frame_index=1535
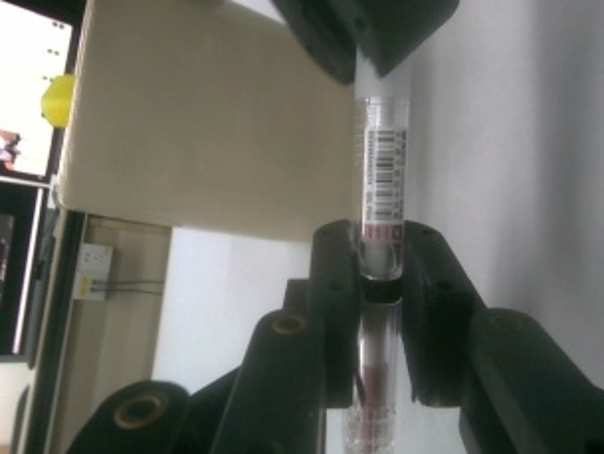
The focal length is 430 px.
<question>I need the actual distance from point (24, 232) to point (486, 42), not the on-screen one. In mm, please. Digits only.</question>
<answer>1867</answer>
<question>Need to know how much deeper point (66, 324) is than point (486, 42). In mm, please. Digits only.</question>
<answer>1151</answer>
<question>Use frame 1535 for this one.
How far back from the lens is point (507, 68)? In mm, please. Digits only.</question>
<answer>131</answer>
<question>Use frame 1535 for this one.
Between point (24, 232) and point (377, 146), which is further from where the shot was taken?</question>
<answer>point (24, 232)</answer>
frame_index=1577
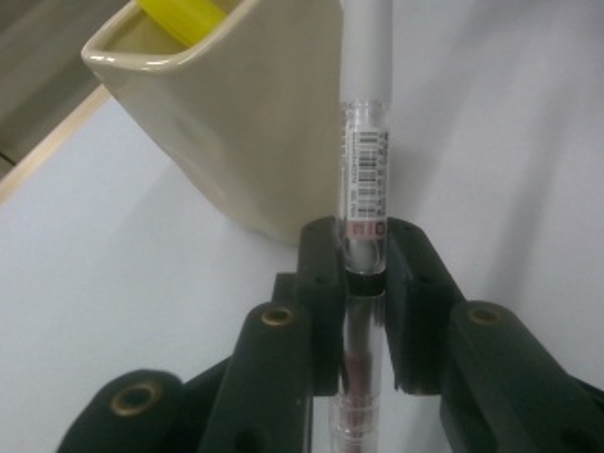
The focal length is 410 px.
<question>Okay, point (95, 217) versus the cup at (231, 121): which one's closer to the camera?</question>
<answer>cup at (231, 121)</answer>
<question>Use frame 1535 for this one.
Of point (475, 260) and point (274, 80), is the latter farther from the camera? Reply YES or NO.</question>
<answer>YES</answer>
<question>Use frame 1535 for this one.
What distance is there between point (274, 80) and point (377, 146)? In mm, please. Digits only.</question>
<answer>84</answer>
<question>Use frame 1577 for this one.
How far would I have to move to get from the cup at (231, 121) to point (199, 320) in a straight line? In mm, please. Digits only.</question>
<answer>109</answer>
